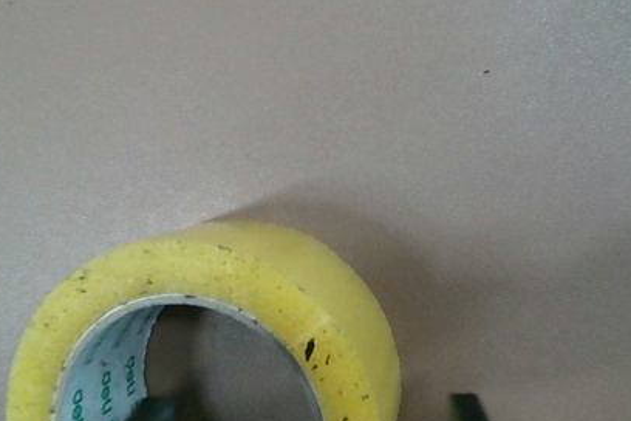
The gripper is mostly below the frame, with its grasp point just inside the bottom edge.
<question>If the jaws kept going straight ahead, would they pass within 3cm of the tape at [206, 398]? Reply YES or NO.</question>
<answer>NO</answer>
